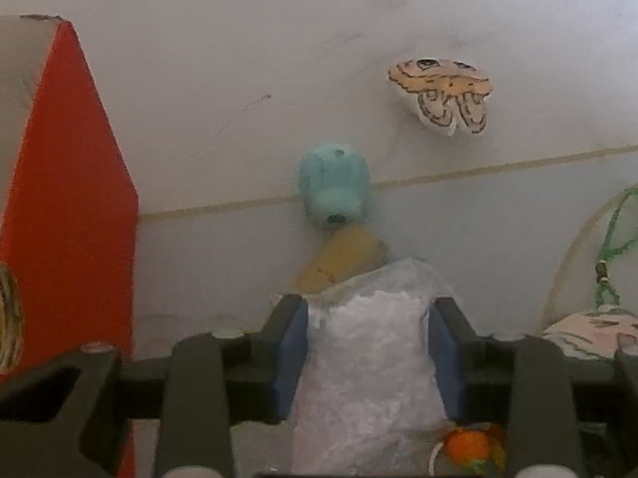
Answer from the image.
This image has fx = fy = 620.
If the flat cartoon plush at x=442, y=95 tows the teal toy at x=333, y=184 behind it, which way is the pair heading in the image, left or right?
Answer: right
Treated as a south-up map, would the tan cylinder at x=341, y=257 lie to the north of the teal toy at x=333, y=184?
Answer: yes
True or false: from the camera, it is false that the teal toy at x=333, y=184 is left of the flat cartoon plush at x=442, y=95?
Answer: false
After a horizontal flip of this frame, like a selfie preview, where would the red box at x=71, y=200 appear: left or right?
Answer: right
